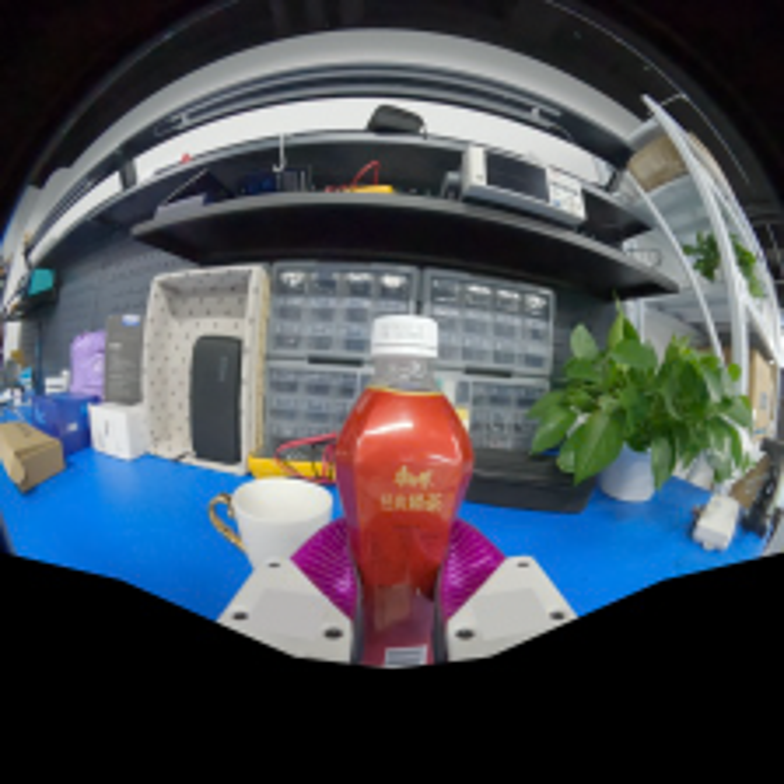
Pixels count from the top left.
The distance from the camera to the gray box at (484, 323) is 55.0 cm.
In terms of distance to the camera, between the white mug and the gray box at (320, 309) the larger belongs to the gray box.
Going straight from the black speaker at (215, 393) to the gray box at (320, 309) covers 24.2 cm.
